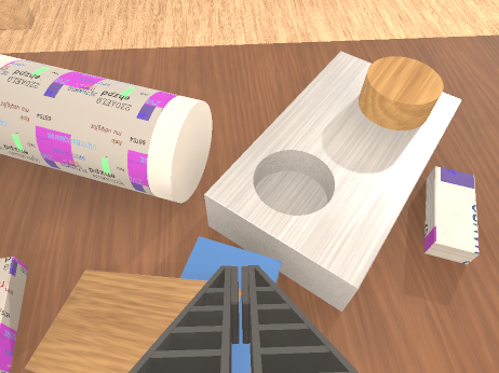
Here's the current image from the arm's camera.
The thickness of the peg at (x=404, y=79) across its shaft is 5 centimetres.
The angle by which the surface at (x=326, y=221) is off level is 0 deg.
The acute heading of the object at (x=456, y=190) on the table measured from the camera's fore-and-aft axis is 15 deg.
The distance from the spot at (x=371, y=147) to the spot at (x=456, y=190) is 7 centimetres.
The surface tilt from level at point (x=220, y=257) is 0 deg.
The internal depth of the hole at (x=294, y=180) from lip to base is 2 centimetres.
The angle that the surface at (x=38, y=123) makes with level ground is 48 deg.
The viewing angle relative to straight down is 36 deg.
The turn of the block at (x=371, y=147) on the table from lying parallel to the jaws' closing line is 53 deg.
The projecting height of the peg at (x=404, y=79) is 2 centimetres.
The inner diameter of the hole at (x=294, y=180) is 5 centimetres.
